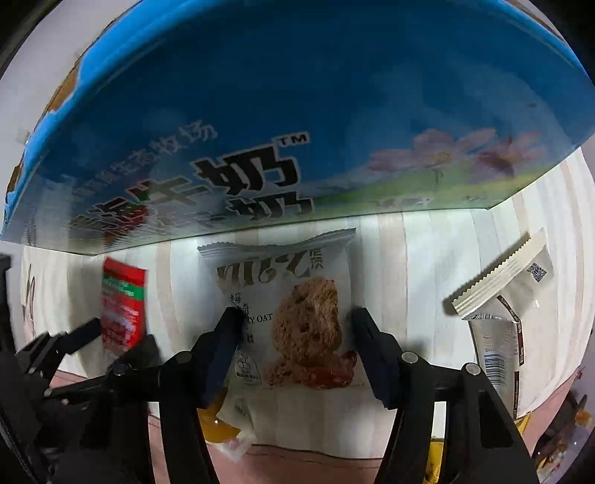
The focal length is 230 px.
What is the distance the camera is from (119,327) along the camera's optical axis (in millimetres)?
140

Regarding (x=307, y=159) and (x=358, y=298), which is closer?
(x=307, y=159)

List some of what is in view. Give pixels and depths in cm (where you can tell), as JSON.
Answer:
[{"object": "silver sachet", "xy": [498, 346]}, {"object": "red packet", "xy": [122, 305], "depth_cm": 14.2}, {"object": "white oat cookie packet", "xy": [290, 309], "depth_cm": 11.2}]

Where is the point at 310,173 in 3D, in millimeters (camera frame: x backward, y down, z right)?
(-73, -26, 5)

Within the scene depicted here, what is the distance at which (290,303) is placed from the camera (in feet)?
0.369

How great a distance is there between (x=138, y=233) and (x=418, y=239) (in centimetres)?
16.5

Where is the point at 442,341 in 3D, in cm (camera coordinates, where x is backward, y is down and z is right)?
(-10.5, 5.1, 8.4)

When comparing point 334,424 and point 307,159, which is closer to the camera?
point 307,159

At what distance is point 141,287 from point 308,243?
0.126 meters

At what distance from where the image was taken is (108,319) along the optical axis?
0.470 feet

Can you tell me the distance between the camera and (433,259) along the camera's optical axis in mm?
111

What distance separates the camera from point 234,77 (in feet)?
0.104

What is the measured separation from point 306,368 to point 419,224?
9.8 cm

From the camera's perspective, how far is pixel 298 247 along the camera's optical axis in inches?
4.81

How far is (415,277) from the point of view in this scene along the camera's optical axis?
4.44 inches

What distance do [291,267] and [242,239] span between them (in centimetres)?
3.6

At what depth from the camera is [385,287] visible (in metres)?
0.116
